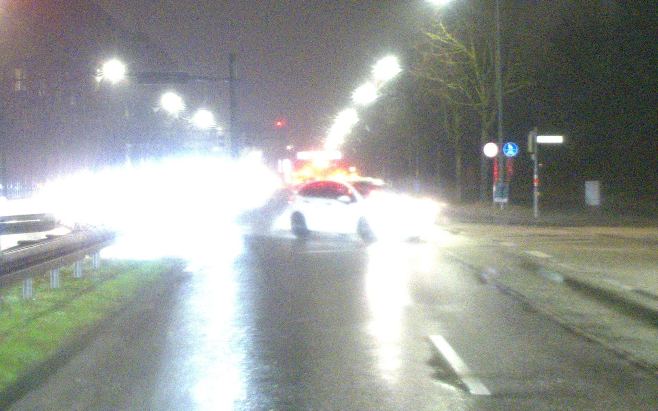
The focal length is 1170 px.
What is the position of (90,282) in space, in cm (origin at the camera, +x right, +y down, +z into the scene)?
(-287, 98, 1427)

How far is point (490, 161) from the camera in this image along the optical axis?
52916mm

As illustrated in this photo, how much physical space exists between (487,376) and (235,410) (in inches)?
94.9

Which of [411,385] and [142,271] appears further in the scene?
[142,271]

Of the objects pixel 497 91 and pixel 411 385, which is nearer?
pixel 411 385

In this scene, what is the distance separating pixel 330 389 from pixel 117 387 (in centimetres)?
159

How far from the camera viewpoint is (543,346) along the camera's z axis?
1085 cm

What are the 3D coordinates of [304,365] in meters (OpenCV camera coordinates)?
(-0.19, 1.35, 9.69)

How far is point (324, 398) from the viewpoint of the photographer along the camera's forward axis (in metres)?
8.42

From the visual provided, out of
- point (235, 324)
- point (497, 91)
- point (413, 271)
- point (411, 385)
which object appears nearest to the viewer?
point (411, 385)

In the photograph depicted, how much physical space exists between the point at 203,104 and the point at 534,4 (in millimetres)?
21267

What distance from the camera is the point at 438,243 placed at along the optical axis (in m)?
26.5

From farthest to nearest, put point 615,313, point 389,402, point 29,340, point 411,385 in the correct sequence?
point 615,313 > point 29,340 > point 411,385 > point 389,402

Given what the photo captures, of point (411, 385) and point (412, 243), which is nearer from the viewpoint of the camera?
point (411, 385)

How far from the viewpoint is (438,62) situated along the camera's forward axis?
56.7 meters

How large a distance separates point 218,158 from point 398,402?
112ft

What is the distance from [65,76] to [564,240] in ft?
81.0

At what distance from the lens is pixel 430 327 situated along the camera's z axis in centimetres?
1242

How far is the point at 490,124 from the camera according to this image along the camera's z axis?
52.9 m

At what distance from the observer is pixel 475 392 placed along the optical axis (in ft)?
28.3

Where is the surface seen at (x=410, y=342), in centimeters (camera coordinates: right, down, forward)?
(80, 134, 1122)

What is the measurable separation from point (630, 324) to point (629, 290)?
3897 millimetres

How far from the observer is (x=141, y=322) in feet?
41.3
